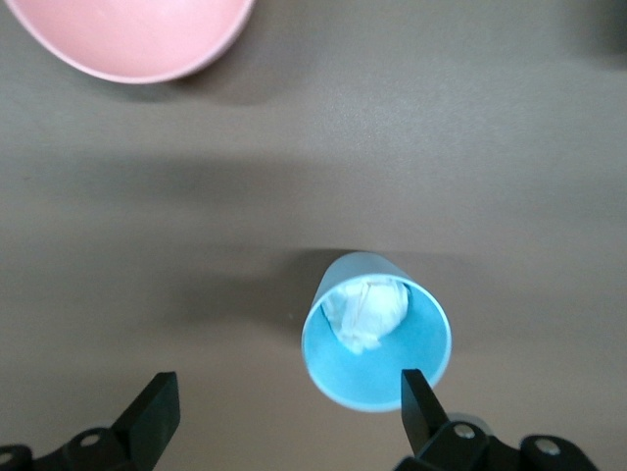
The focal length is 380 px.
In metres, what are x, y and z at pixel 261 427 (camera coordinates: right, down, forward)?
(-0.044, 0.151, 0.300)

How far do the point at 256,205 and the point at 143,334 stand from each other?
0.435 feet

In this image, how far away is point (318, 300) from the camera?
194mm

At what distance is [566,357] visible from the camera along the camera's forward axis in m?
0.279

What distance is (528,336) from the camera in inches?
10.88

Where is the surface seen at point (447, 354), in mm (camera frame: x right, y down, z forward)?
(67, 60, 194)

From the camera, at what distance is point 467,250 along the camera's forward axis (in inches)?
10.38

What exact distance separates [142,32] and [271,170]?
113 millimetres

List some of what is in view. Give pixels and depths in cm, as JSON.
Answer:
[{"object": "pink bowl", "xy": [127, 33], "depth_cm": 22.8}]

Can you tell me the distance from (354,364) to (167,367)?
15.2cm

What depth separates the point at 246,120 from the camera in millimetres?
248

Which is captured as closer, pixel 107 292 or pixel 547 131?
pixel 547 131

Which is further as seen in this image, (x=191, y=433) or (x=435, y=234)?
(x=191, y=433)

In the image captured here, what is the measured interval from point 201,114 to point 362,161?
11.1cm

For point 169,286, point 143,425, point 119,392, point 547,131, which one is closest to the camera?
point 143,425

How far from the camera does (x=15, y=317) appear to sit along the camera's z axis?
0.285m

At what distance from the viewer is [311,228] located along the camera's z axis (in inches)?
10.36

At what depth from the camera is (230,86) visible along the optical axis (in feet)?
0.800
